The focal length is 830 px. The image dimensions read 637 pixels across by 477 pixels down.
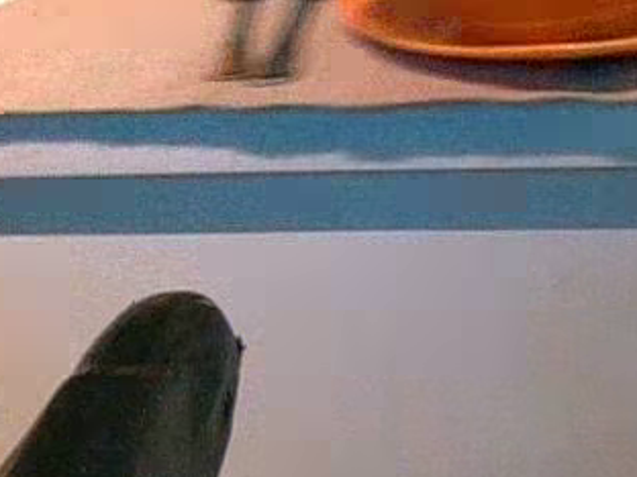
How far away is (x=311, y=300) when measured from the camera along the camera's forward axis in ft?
1.24

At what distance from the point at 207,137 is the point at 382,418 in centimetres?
16.4

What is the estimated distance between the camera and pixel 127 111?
353 mm

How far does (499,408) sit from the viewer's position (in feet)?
1.24

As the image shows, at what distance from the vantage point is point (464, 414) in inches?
15.27

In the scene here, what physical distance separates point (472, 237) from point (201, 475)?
0.26m

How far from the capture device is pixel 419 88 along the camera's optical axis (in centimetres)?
31.3

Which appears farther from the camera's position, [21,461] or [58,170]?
[58,170]

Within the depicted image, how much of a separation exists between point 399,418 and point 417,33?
0.605ft

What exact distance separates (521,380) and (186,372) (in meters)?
0.30

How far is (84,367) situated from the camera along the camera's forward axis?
82 mm

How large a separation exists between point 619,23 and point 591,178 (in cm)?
5.7

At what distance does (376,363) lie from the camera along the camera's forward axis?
38.7 centimetres

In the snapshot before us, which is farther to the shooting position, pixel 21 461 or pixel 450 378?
pixel 450 378

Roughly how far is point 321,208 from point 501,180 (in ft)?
0.26

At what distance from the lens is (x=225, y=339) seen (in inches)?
3.85

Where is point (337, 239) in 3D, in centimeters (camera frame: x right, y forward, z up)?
(0.9, 35.4, -0.1)

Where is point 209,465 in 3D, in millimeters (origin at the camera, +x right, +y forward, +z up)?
(-12, 89, -24)

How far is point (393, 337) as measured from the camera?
1.231 ft

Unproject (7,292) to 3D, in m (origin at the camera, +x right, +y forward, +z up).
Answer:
(-0.158, 0.440, -0.028)
